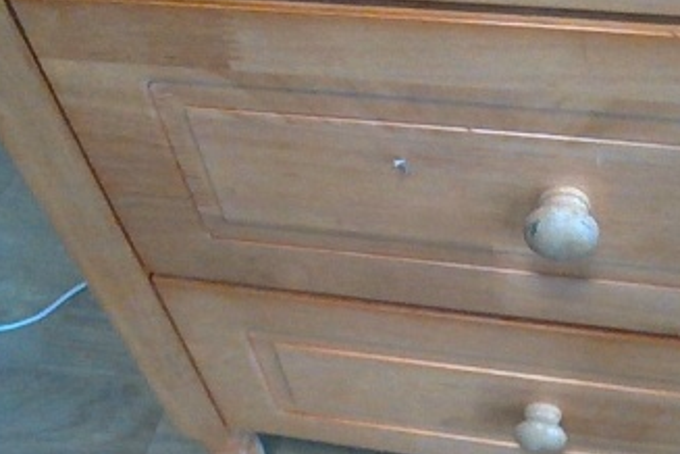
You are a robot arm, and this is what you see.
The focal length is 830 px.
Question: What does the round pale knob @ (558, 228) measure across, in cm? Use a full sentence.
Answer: The round pale knob @ (558, 228) has a width of 2.3 cm.

